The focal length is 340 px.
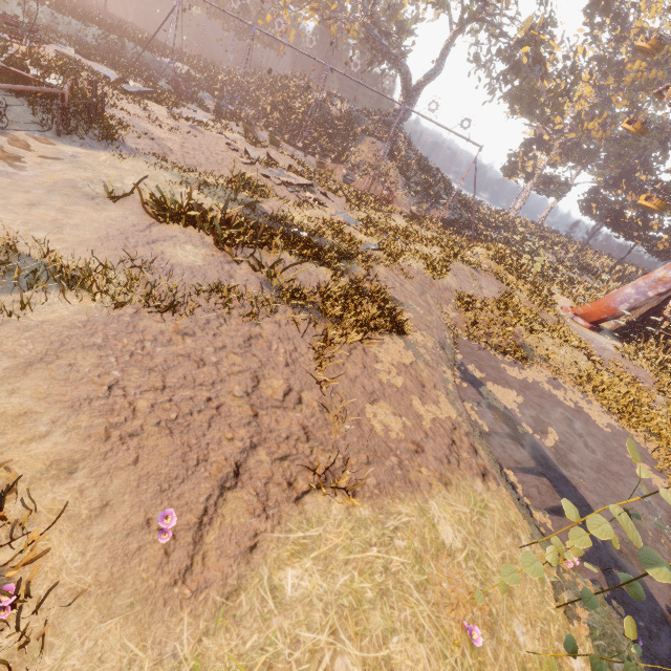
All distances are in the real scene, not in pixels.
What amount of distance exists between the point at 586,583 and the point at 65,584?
740 cm

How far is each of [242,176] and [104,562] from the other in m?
13.9

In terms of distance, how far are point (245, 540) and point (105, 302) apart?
4381 mm

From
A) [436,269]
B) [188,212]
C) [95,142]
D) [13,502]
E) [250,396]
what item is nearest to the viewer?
[13,502]

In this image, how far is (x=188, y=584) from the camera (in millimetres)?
3133

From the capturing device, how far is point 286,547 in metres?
3.72

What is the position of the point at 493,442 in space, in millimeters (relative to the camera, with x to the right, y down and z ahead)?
(3654, 2489, 7770)

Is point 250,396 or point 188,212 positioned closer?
point 250,396

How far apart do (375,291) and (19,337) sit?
27.4 ft

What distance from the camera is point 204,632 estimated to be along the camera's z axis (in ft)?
9.58

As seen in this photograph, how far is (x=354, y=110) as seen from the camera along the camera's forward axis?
3303cm

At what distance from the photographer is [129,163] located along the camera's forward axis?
10.3 m

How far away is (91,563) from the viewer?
2977 millimetres

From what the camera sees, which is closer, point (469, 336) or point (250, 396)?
point (250, 396)

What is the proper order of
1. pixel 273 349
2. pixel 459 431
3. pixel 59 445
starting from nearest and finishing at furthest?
pixel 59 445 < pixel 273 349 < pixel 459 431

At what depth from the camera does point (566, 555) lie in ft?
10.4

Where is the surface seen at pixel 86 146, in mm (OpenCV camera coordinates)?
(-7660, -5821, 10320)

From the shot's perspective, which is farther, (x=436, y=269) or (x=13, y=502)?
(x=436, y=269)

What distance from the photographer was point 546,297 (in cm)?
1956

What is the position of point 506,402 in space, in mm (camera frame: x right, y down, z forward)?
(4894, 1901, 9578)

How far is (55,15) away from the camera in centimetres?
2509

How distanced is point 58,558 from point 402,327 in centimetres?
746

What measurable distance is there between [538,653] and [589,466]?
6.33 m
